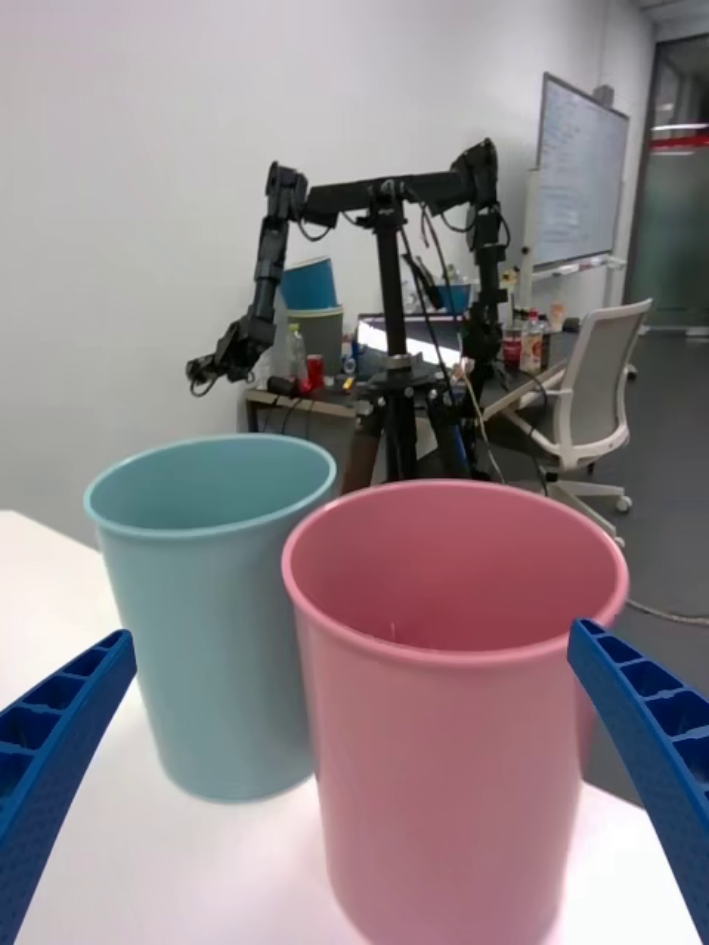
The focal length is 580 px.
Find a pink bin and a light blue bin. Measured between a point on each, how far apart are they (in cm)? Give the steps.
Pink bin: at (445, 737), depth ≈ 23.1 cm
Light blue bin: at (206, 620), depth ≈ 34.2 cm
Offset in the image plane ≈ 12.4 cm
Depth offset = 34.2 - 23.1 = 11.1 cm
Straight-line distance = √(offset in the image plane² + depth offset²) = √(12.4² + 11.1²) = 16.6 cm
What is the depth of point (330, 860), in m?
0.339
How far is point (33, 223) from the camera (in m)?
1.323
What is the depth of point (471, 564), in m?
0.362
